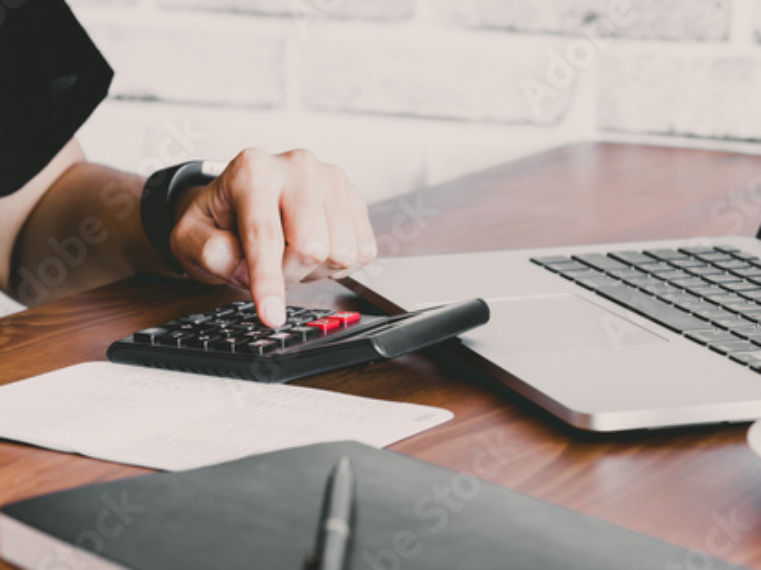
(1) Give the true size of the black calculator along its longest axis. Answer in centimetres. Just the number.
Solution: 17.1
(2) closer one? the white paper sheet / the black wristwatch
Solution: white paper sheet
